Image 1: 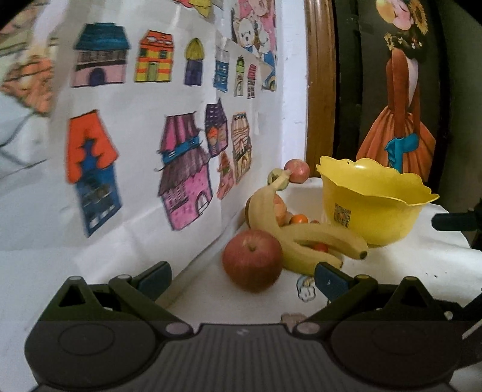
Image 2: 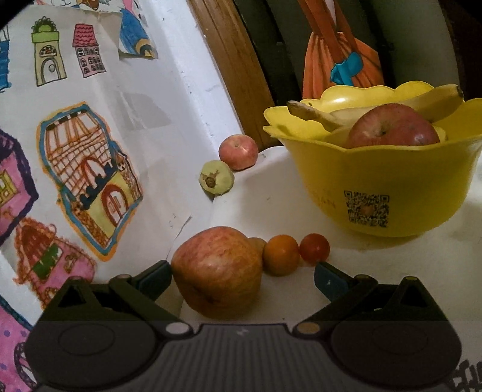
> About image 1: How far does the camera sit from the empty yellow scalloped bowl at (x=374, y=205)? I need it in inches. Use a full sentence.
The empty yellow scalloped bowl at (x=374, y=205) appears at a camera distance of 10.0 inches.
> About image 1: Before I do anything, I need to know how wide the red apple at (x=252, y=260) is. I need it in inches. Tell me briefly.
Edge to edge, the red apple at (x=252, y=260) spans 2.6 inches.
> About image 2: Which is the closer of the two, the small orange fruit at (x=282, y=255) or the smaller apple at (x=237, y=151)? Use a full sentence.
In the depth comparison of the small orange fruit at (x=282, y=255) and the smaller apple at (x=237, y=151), the closer one is the small orange fruit.
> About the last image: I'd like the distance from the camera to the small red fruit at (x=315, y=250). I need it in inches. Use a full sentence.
The small red fruit at (x=315, y=250) sits 6.4 inches from the camera.
